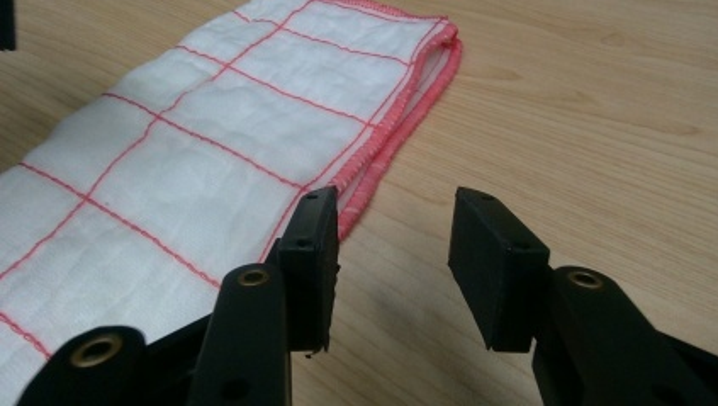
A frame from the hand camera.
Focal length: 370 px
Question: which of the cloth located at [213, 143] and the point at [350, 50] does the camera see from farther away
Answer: The point at [350, 50].

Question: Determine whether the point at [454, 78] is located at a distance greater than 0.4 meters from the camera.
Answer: No.

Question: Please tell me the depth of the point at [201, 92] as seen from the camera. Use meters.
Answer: 0.176 meters.

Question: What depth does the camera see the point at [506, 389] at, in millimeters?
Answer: 115 millimeters.

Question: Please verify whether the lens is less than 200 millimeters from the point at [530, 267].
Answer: Yes.

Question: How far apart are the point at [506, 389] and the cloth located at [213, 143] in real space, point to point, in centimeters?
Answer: 14.4 centimeters.

